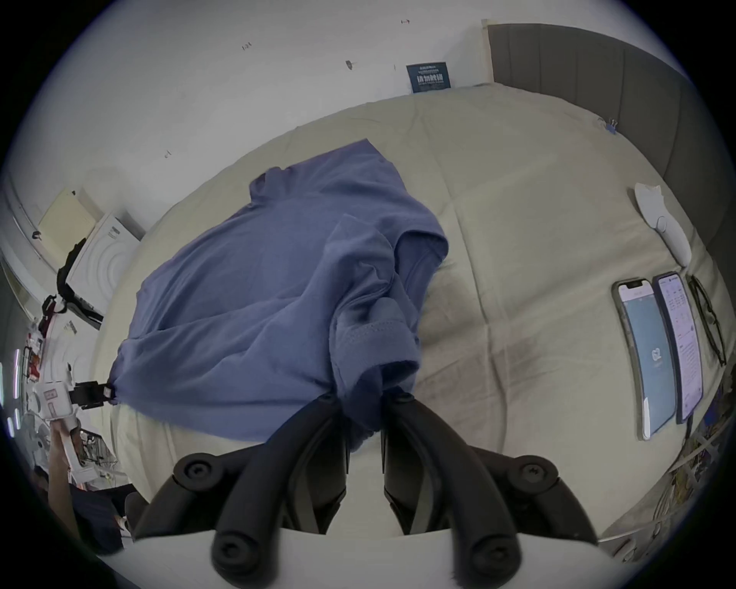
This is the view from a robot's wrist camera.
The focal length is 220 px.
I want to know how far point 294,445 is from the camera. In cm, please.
5.8
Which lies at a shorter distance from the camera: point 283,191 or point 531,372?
point 531,372
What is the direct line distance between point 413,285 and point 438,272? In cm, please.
3.0
